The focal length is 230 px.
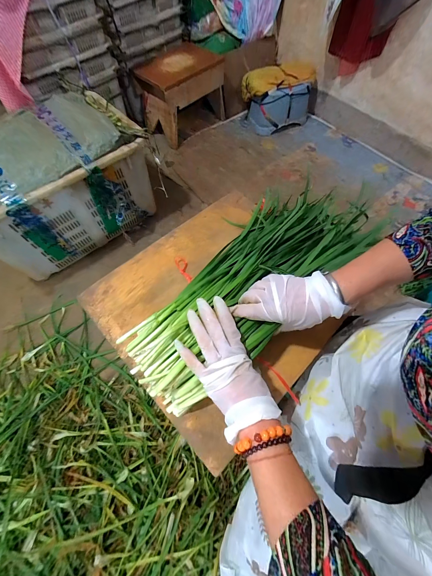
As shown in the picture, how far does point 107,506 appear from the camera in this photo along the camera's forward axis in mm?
573

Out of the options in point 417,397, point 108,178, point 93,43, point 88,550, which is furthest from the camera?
point 93,43

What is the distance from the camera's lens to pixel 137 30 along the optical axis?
3.465 feet

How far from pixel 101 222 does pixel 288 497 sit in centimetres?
99.6

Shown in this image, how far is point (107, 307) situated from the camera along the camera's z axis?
43.8 cm

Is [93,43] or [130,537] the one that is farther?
[93,43]

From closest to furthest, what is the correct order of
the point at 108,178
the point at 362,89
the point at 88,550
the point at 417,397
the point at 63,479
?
the point at 417,397
the point at 88,550
the point at 63,479
the point at 108,178
the point at 362,89

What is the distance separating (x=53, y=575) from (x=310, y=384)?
0.693 metres

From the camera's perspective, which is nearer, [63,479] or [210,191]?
[63,479]

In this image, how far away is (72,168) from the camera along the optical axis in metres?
0.727

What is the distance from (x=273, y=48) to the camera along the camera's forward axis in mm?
1193

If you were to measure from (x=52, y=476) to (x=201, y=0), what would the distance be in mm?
1837

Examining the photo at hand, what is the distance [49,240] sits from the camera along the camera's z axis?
0.841 metres

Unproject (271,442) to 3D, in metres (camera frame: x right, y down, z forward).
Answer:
(0.056, 0.156, 0.237)

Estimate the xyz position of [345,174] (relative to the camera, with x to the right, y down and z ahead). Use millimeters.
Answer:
(658, -581, 1196)

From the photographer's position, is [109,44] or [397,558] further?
[109,44]

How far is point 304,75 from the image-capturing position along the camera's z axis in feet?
3.796

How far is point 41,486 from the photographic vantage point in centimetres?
59.3

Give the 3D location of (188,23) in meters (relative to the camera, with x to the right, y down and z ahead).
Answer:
(-0.128, -1.253, 1.113)

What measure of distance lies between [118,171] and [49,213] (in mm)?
270

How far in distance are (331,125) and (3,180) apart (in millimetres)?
1508

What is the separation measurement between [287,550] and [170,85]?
1.396 m

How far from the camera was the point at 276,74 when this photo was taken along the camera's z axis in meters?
1.085
